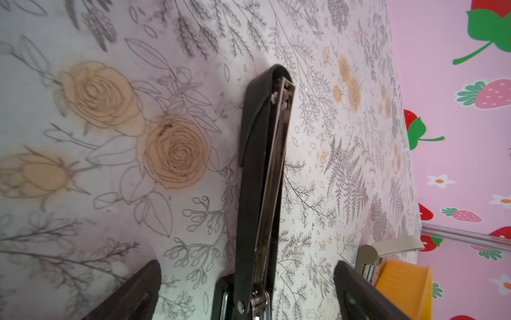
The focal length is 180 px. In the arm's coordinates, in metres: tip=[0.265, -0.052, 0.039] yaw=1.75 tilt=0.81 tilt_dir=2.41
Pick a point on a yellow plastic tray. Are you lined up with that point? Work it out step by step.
Yellow plastic tray: pixel (405, 281)
Spot straight below the gripper: (213, 248)
Gap right in the image ~ 0.364 m
Gap up in the image ~ -0.142 m
Image right, in the arm's axes = (cos(yaw), sin(yaw)) = (cos(1.75), sin(1.75)) = (-0.178, 0.984)
Image up, in the arm's axes = (-sin(yaw), cos(yaw)) = (-0.984, -0.178)
Move = gap right * image right + gap up * image up = 0.364 * (-0.178, 0.984) + (-0.142) * (-0.984, -0.178) = (0.075, 0.383) m
New position = tip + move = (0.265, -0.052) + (0.075, 0.383) = (0.340, 0.331) m
Distance to move = sqrt(0.075**2 + 0.383**2) = 0.390 m
Lined up (within 0.02 m)? 0.390 >= 0.02, so no
